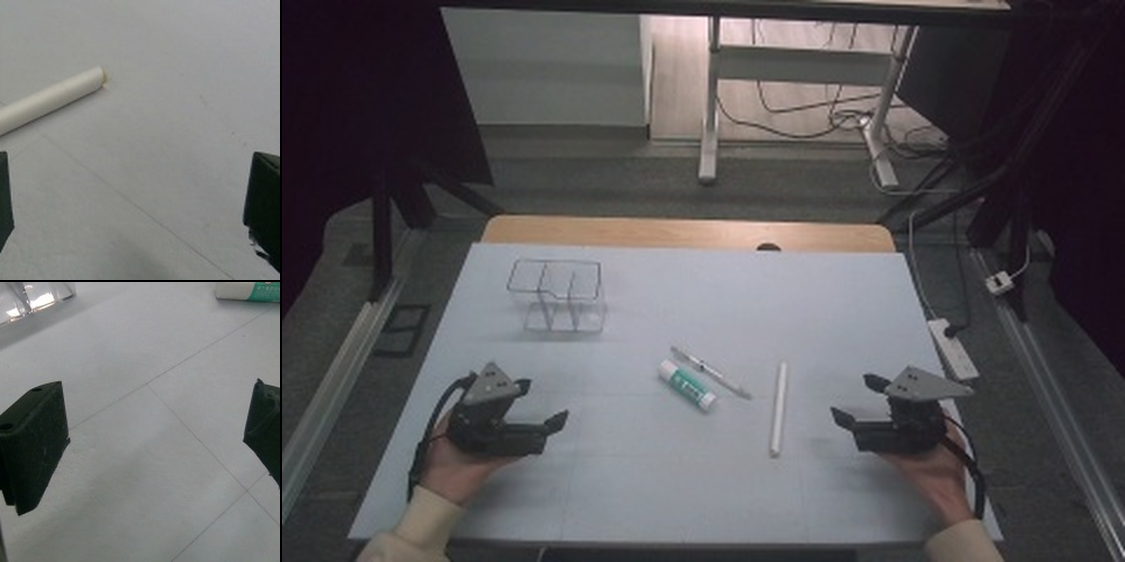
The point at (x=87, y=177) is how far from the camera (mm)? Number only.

165

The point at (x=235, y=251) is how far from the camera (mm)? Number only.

151

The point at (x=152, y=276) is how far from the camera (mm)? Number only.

138

